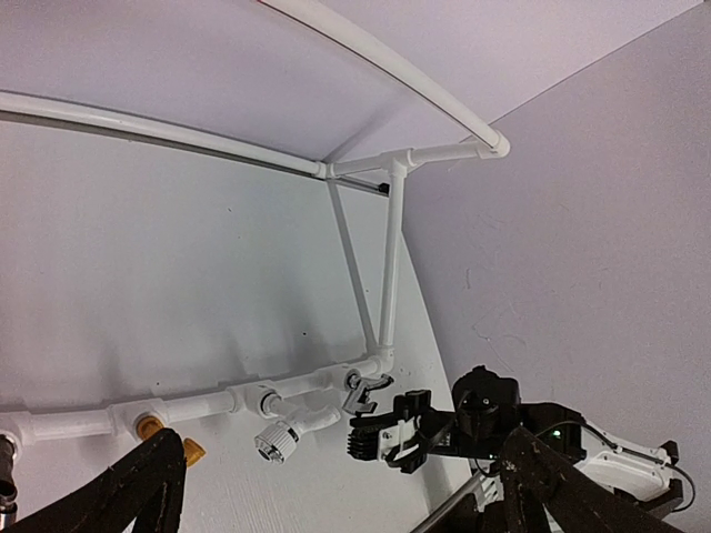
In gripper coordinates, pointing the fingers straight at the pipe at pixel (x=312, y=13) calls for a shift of 2.7 centimeters left and 15.0 centimeters up.
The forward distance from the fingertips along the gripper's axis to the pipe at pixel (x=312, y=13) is 24.0 centimeters.
